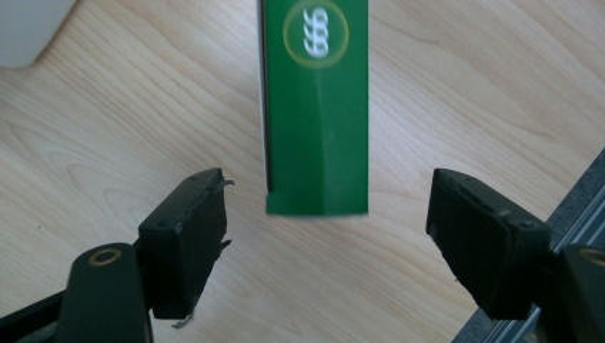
Estimate how far from the lens the point at (334, 106) is.
(A) 0.038 metres
(B) 0.157 metres
(C) 0.321 metres
(D) 0.077 metres
Answer:
(D)
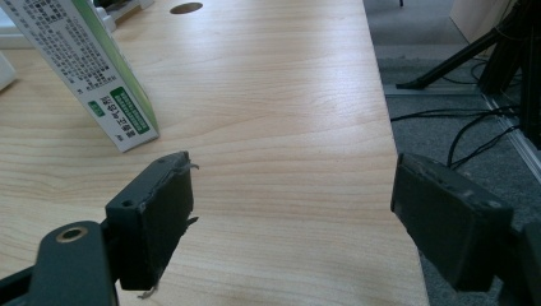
Estimate how far from the lens the point at (447, 211) is.
(A) 0.242 metres
(B) 0.129 metres
(C) 0.069 metres
Answer:
(C)
